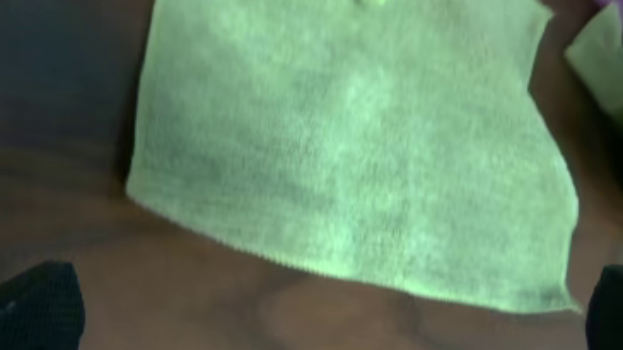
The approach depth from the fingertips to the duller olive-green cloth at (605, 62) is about 35 centimeters.
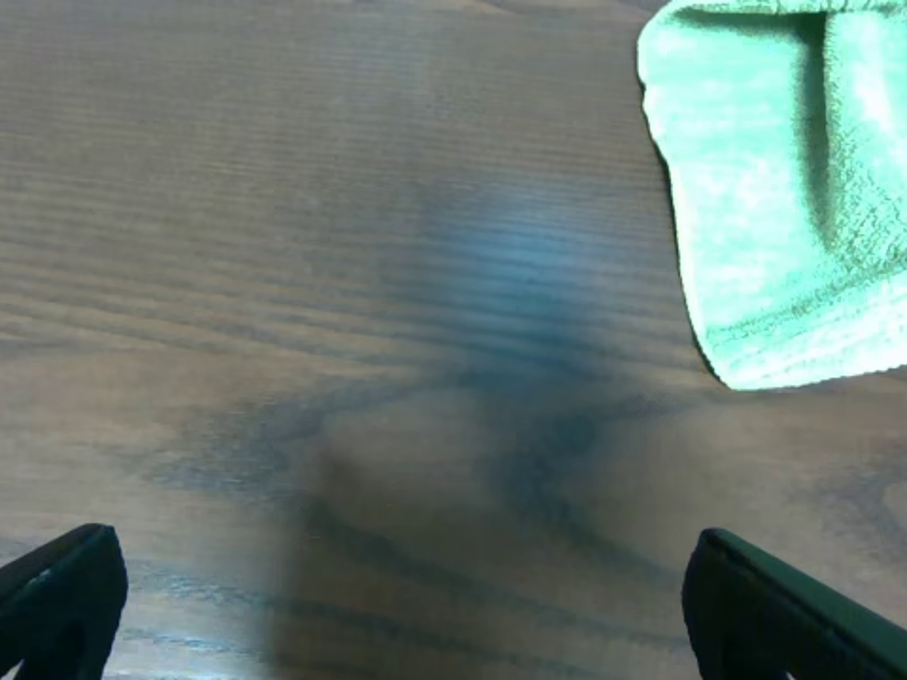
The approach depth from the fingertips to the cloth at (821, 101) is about 21 centimeters.
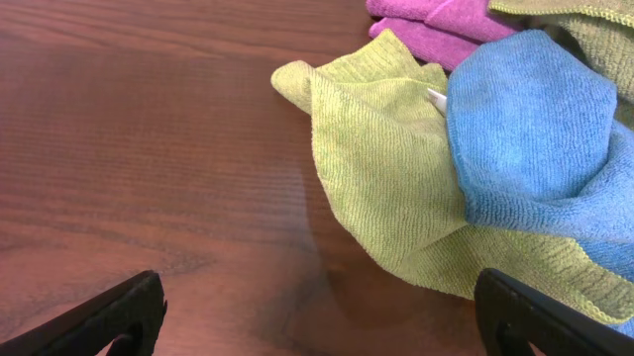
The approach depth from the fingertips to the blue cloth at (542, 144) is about 10 centimeters.
